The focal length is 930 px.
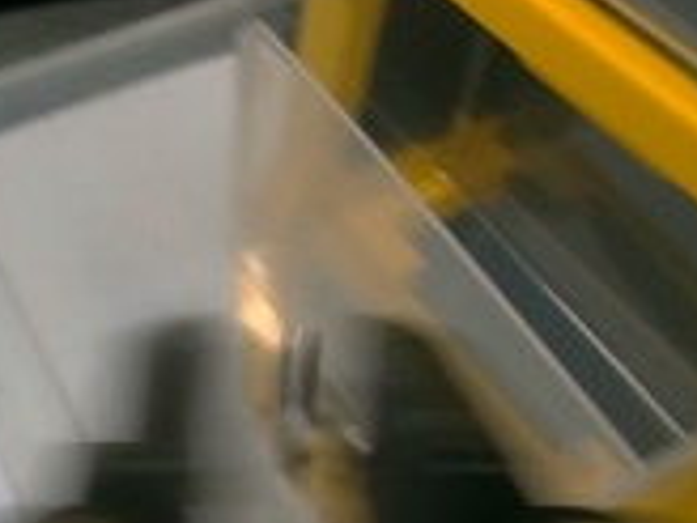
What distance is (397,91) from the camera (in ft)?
0.800

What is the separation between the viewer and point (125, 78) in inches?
7.31

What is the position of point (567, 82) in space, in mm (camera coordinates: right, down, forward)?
(37, -30, 172)

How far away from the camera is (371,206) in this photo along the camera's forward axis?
18.1 centimetres

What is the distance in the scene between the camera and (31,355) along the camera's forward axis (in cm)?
12.8

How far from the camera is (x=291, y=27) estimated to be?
20.6cm

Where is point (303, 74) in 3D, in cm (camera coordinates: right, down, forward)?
(-0.9, -3.5, 18.2)

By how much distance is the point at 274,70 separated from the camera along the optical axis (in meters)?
0.190

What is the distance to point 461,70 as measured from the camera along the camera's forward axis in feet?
0.820

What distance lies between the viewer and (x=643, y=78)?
0.527ft

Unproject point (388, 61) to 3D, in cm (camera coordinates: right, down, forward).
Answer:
(0.9, -4.7, 23.2)

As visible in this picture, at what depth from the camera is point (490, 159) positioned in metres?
0.285
